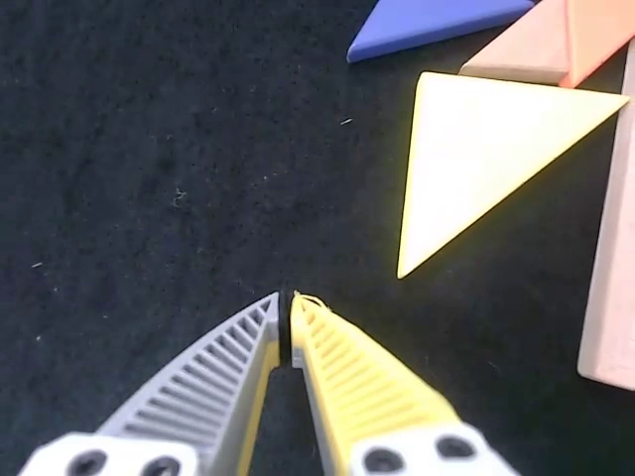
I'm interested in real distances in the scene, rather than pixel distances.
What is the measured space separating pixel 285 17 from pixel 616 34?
0.108m

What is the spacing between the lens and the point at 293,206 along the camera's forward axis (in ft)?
0.478

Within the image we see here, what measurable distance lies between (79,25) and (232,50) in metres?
0.055

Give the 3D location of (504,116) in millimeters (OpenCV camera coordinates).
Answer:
(62, -36, 141)

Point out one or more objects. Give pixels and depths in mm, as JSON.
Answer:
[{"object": "yellow triangle", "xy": [476, 158], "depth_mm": 138}, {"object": "tan triangle", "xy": [517, 62], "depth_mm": 147}, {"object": "purple-blue triangle", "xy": [436, 18], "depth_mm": 150}, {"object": "orange triangle", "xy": [599, 35], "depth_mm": 143}]

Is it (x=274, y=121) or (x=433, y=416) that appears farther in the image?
(x=274, y=121)

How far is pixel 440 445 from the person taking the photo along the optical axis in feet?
0.244

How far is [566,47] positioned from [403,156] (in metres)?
0.061

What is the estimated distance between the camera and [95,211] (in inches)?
5.76

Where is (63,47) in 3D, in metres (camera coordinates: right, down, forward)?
(-0.084, -0.065, 0.157)

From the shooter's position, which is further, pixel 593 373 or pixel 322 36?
pixel 322 36

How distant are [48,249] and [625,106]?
19.3 centimetres

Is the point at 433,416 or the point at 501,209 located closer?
the point at 433,416

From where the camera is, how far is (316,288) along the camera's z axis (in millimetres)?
141

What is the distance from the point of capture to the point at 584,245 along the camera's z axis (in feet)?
0.466

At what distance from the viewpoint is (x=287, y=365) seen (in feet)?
0.446

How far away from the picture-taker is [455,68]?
0.153 m

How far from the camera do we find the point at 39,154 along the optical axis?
0.493 ft
